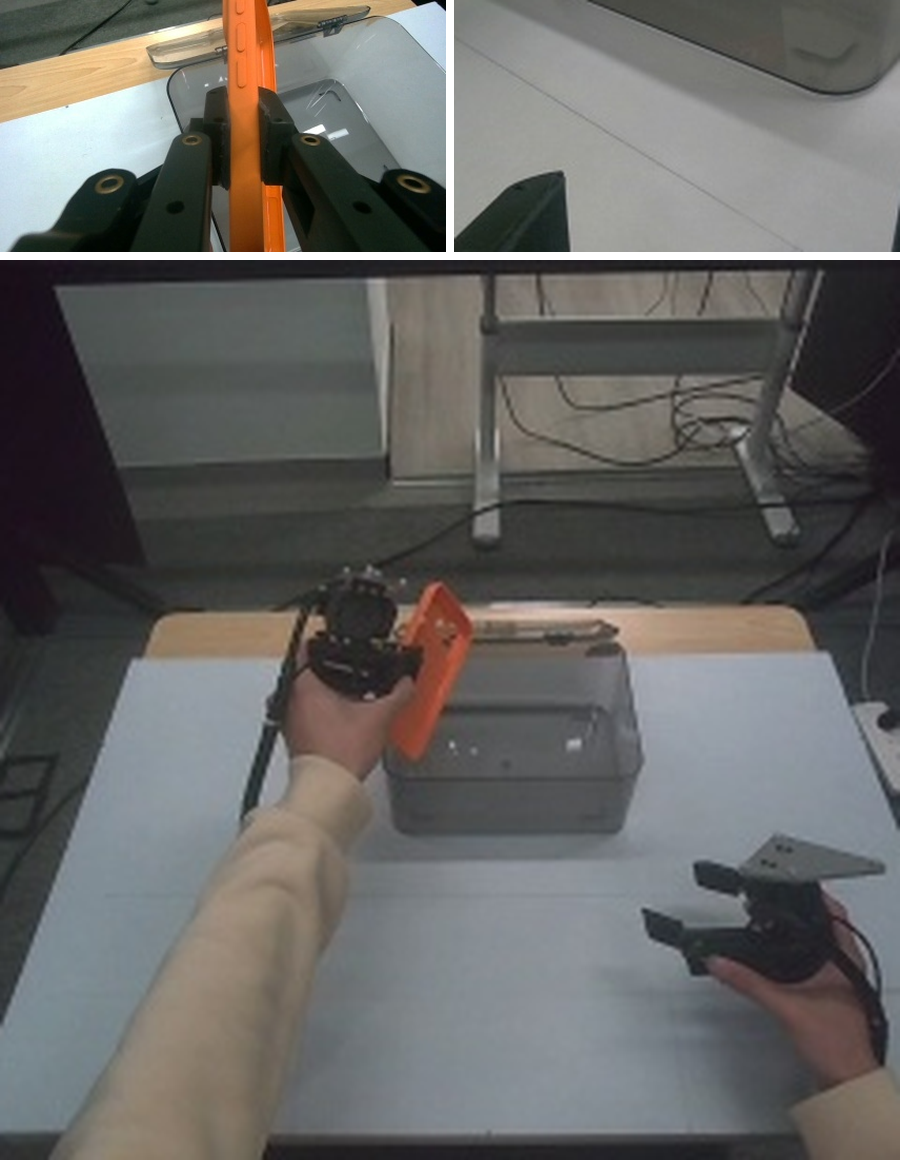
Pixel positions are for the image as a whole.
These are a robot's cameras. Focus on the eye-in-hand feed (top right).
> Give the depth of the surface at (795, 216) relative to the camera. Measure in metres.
The distance from the camera to the surface at (795, 216) is 0.152 metres.
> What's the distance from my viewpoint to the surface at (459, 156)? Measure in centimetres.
The surface at (459, 156) has a depth from the camera of 20.7 centimetres.
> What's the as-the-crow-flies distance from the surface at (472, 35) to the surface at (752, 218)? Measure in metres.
Measured point to point, the surface at (472, 35) and the surface at (752, 218) are 0.207 metres apart.
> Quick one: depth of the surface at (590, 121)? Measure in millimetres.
The distance from the camera to the surface at (590, 121) is 206 millimetres.
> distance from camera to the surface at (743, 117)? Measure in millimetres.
From the viewpoint of this photo, the surface at (743, 117) is 189 millimetres away.
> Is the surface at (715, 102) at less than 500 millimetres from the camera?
yes
